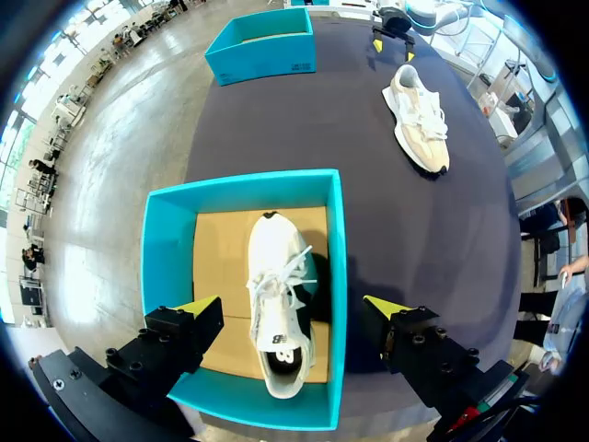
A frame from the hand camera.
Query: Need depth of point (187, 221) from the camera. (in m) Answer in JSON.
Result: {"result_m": 0.355}
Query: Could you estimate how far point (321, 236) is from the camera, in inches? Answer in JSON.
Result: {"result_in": 13.8}
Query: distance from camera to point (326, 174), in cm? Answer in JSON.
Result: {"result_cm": 22.8}
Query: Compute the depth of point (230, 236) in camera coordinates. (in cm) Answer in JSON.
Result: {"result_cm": 36.9}
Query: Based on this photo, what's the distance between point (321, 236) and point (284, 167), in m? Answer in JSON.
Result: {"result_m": 0.159}
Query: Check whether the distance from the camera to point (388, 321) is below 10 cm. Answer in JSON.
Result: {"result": true}
